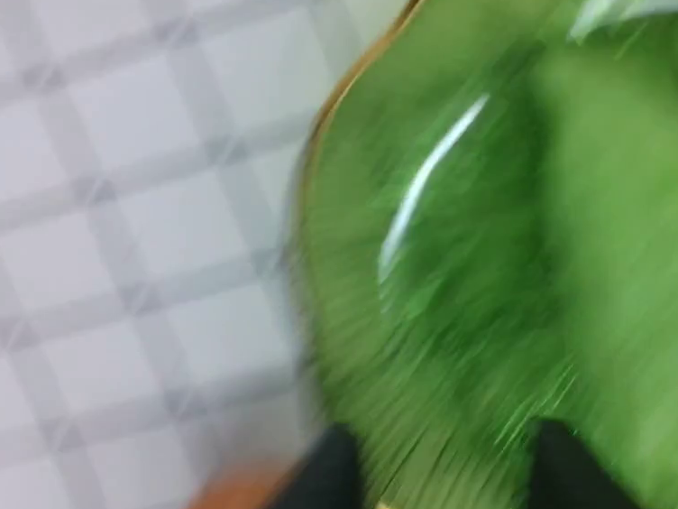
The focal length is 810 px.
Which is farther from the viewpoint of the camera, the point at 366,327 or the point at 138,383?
the point at 138,383

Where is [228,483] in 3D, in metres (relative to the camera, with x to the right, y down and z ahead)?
(-0.036, 0.075, 0.269)

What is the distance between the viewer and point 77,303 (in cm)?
28.1

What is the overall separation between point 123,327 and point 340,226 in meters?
0.095

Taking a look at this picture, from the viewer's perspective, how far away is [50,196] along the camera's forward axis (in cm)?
27.6

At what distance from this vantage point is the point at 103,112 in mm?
267

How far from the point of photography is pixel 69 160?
0.273 m

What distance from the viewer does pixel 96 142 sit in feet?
0.884

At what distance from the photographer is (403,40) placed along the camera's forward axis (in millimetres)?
209

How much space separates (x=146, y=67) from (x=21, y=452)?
0.140m

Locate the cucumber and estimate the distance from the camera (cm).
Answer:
(640, 260), 20.8 cm

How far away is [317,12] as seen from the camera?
24.7cm

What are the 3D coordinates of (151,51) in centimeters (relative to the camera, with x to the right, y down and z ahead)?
(-5.7, -6.2, 26.1)

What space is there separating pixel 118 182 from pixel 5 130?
1.57 inches

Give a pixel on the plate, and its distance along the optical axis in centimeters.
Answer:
(434, 307), 24.3 centimeters

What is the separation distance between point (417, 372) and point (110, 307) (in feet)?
0.348

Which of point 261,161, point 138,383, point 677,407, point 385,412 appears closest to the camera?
point 677,407

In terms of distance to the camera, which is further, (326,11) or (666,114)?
(326,11)

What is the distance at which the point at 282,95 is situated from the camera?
25.3cm
